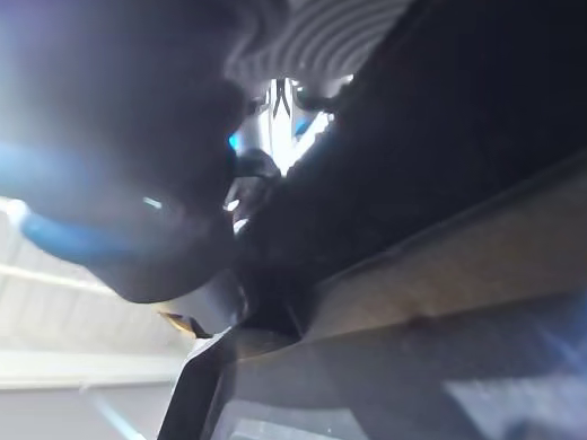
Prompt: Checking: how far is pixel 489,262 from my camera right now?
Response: 3.2 in.

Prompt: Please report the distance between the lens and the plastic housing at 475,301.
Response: 3.2 in.

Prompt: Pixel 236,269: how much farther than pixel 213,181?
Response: 1.6 in.

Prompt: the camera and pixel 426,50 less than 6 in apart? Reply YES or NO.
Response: YES.

